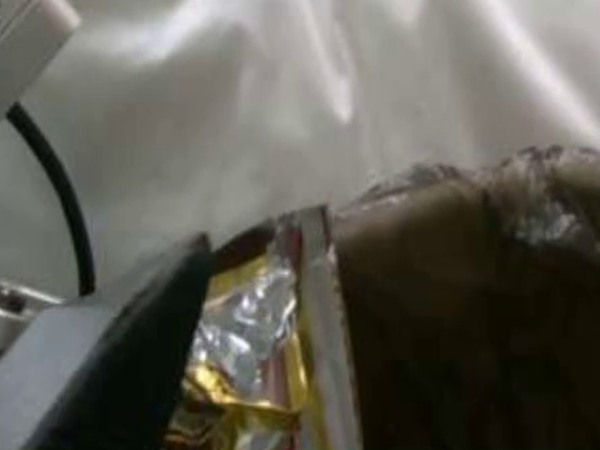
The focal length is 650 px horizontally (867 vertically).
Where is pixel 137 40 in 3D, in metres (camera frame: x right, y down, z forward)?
(-0.052, -0.046, 0.233)

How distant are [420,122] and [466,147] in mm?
17

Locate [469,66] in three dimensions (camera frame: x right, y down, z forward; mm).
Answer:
(57, -40, 214)

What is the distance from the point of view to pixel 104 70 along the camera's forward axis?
23.4 cm

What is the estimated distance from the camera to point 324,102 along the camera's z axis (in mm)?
225

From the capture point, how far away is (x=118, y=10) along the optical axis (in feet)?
0.771

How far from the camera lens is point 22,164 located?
23.8cm

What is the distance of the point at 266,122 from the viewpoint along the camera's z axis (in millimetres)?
227

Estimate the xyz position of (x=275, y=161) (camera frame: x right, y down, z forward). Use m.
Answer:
(-0.007, -0.016, 0.227)

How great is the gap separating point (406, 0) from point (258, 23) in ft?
0.166

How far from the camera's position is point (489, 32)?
0.213 metres

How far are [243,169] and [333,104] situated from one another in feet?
0.114

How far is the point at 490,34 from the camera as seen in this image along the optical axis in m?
0.213

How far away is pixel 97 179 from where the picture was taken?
0.235 m

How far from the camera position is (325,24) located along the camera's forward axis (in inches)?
8.93
